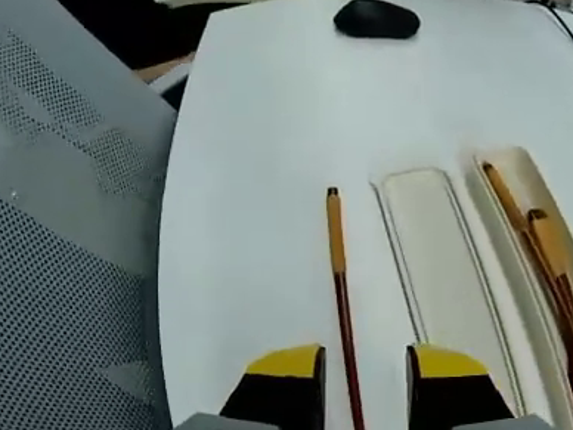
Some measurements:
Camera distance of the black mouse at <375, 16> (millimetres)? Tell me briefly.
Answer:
Maybe 293mm.
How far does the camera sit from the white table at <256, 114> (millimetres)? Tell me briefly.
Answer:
272mm from the camera.
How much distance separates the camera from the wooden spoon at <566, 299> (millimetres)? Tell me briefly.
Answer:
I'd estimate 140mm.
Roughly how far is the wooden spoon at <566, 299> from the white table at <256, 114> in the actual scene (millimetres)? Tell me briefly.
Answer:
roughly 290mm
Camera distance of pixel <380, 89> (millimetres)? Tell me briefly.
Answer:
Depth: 263mm.
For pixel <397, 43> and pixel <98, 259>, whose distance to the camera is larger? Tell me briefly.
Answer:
Pixel <397, 43> is further.
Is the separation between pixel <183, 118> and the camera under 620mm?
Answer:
Yep.
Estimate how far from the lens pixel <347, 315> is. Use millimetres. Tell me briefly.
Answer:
Close to 178mm.
